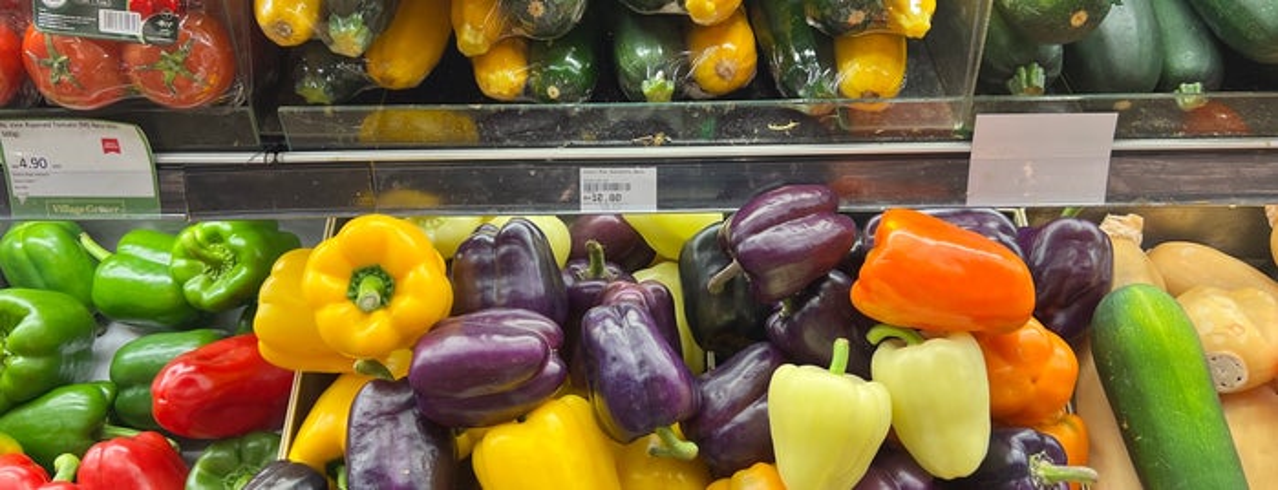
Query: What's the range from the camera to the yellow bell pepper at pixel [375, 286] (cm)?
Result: 104.5 cm.
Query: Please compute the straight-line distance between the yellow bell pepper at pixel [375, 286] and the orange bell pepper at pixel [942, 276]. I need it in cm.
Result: 32.5 cm.
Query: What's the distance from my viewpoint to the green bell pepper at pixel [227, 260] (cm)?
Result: 128.3 cm.
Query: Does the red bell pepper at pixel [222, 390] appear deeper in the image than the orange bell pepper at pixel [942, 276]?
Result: Yes.
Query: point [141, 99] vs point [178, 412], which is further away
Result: Point [178, 412].
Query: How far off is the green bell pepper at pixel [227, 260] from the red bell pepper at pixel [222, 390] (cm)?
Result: 9.8 cm.
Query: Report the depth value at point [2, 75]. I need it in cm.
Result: 102.2 cm.
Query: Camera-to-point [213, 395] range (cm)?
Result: 123.9 cm.
